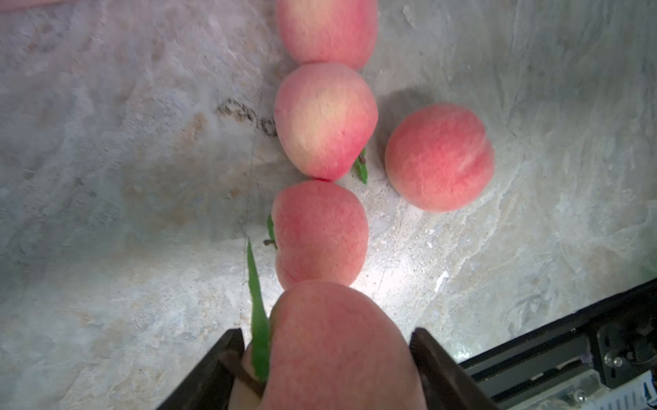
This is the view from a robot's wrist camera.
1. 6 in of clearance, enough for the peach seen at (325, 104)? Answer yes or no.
yes
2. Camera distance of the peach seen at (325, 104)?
around 14.0 cm
